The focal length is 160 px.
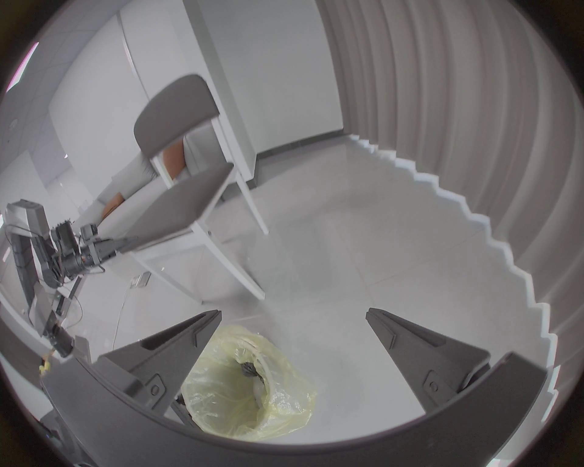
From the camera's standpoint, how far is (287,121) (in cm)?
169.3

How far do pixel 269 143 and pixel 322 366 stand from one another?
2127 mm

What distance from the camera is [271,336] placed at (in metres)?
0.616

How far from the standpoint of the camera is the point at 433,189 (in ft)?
2.380

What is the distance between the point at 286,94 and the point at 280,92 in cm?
7.5

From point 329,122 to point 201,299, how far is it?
2209mm

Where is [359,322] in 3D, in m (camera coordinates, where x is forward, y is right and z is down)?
(0.587, 0.288, 0.375)

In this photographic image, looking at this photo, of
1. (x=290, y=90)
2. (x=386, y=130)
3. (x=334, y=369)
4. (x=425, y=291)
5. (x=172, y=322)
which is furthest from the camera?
(x=290, y=90)

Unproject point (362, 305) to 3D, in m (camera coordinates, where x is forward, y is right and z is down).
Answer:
(0.644, 0.321, 0.324)

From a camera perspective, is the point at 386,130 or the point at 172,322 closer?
the point at 172,322

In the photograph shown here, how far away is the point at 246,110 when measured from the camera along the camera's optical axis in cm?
151.6

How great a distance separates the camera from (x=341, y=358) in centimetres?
48.5

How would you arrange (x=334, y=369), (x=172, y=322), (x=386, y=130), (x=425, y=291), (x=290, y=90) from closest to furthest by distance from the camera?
(x=334, y=369), (x=425, y=291), (x=172, y=322), (x=386, y=130), (x=290, y=90)

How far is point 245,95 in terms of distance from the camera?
141.9 cm

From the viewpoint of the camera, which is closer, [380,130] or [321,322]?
[321,322]

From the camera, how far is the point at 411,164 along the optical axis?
84.3cm

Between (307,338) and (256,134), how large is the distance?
6.737 feet

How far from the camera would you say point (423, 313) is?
0.508 meters

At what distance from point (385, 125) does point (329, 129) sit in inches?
38.73

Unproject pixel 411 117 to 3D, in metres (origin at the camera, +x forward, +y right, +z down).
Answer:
(0.676, 0.732, -0.715)

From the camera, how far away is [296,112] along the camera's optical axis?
1646 mm

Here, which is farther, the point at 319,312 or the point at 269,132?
the point at 269,132

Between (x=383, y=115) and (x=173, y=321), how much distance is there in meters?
1.973
